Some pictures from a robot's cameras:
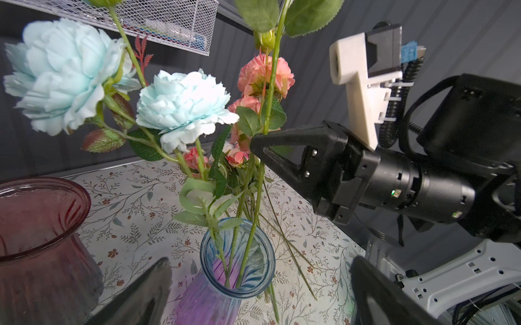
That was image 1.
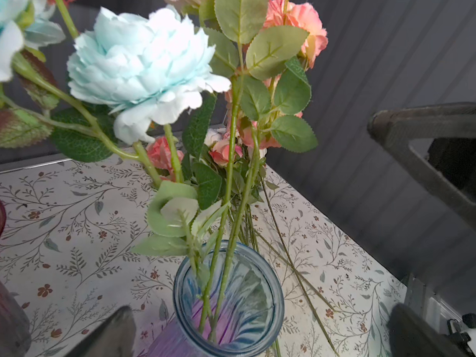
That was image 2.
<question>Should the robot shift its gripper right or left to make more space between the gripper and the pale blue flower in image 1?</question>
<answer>right</answer>
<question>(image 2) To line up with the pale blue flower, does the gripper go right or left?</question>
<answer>left</answer>
